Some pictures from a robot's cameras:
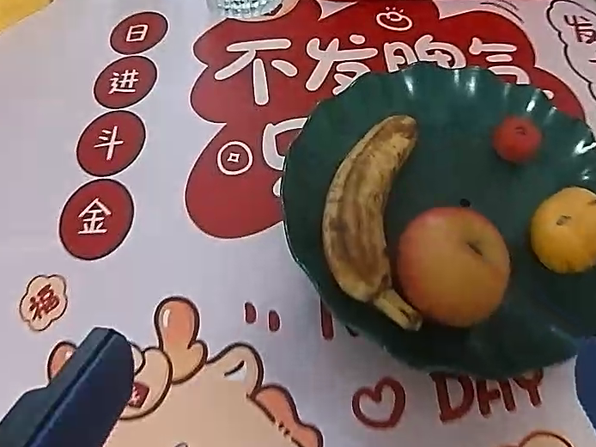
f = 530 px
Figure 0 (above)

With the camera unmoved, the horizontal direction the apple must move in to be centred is left.
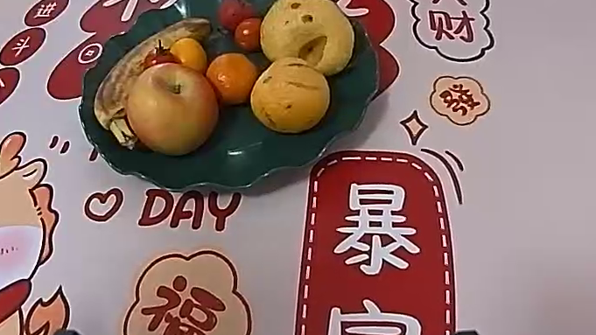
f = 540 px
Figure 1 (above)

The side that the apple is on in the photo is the left.
